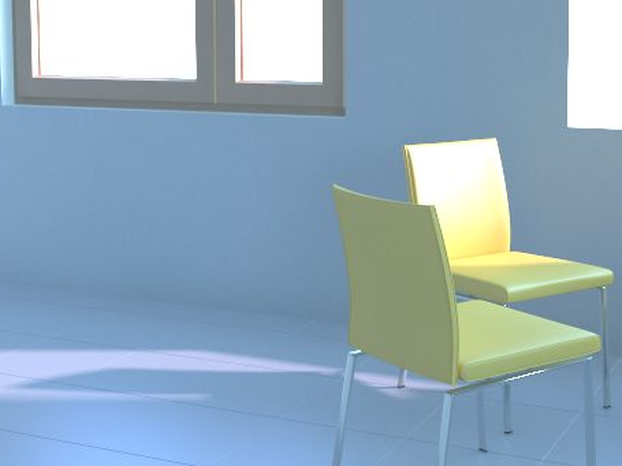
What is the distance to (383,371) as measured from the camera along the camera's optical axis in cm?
370

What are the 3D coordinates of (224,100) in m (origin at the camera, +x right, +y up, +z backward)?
(-0.31, 0.48, -4.36)

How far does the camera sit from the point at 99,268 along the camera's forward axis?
465cm

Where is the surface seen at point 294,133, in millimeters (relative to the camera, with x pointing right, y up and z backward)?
(-57, 347, -4200)

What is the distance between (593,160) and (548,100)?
9.2 inches

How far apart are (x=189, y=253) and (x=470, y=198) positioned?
1.32 metres

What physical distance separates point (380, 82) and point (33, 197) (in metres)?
1.54

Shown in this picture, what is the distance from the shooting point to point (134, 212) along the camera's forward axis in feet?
14.9

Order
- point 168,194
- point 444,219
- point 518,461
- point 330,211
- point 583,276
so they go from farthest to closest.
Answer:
point 168,194
point 330,211
point 444,219
point 583,276
point 518,461

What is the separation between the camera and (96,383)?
358cm

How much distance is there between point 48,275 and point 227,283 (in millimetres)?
804

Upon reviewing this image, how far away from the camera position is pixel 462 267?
3356 millimetres

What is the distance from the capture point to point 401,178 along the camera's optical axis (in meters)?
4.05

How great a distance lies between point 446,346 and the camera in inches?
97.2

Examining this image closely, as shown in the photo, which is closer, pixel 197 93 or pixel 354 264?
pixel 354 264

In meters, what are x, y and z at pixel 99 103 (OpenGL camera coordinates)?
(-0.81, 0.50, -4.62)

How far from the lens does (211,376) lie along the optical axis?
3.65 meters

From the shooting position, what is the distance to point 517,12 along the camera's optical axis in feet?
12.4

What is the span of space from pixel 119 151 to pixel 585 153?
5.72ft

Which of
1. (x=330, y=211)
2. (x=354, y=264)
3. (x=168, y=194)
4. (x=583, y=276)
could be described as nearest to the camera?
(x=354, y=264)

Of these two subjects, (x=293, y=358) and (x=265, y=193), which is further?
(x=265, y=193)

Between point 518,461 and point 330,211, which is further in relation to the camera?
point 330,211

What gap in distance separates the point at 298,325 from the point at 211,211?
1.78 ft
